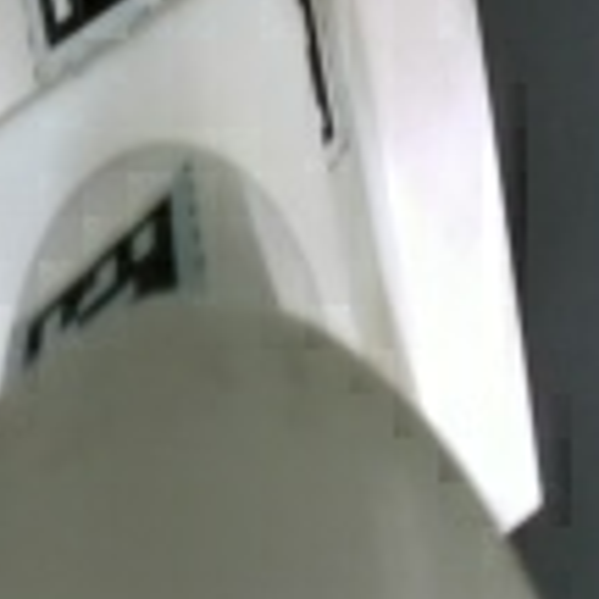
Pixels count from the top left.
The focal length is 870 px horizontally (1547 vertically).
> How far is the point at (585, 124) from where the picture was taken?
Looking through the camera, the point at (585, 124) is about 21.2 cm away.
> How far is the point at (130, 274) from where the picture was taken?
Looking through the camera, the point at (130, 274) is about 10.1 cm away.
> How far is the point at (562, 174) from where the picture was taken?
Looking through the camera, the point at (562, 174) is about 21.4 cm away.
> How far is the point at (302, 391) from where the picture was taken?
Looking through the camera, the point at (302, 391) is about 6.5 cm away.
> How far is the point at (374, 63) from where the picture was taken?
Looking through the camera, the point at (374, 63) is about 16.4 cm away.
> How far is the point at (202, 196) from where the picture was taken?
Looking through the camera, the point at (202, 196) is about 10.7 cm away.
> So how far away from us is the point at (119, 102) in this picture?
The point at (119, 102) appears at a camera distance of 12.1 cm.
